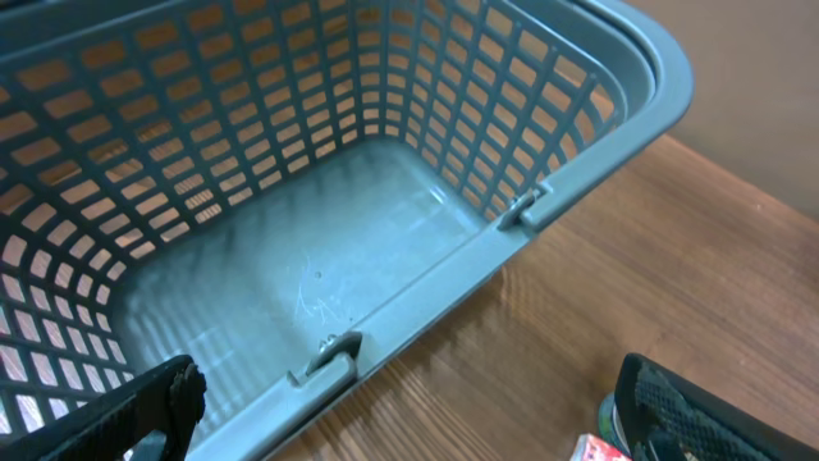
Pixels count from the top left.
[INFO] the basket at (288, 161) from gripper fingertips: 39.5 cm
